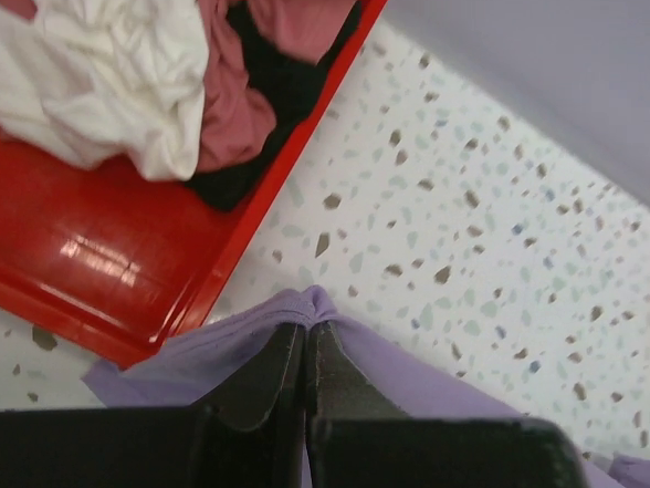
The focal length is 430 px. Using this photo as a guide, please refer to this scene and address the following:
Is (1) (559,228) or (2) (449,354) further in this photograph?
(1) (559,228)

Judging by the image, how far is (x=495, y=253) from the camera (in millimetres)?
481

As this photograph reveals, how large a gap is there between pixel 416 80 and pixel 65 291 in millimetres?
415

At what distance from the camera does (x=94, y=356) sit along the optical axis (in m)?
0.314

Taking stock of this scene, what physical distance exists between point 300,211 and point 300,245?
3.2cm

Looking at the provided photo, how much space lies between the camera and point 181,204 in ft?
1.185

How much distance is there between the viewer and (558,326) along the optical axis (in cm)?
49.0

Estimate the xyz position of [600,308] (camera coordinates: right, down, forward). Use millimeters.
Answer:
(343, 80, 523)

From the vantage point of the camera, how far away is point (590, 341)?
50.3cm

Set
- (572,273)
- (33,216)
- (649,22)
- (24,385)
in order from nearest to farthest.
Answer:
(24,385) → (33,216) → (649,22) → (572,273)

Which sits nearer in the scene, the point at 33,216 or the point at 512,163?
the point at 33,216

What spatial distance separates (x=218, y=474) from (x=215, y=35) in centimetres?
34.5

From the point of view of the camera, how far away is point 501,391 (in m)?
0.438

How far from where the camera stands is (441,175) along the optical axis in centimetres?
48.0

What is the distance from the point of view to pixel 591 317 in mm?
514

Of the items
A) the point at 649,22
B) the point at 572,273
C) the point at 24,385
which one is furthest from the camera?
the point at 572,273

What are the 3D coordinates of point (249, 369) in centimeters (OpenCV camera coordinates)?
(-1.7, 2.8, 9.5)

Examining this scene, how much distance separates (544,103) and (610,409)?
38.3 centimetres

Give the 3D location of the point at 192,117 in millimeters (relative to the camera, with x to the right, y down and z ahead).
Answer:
(-95, -90, 312)

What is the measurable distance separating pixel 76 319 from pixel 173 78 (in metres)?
0.174

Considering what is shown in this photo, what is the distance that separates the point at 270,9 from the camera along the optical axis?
1.111 feet

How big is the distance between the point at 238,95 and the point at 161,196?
0.340 ft
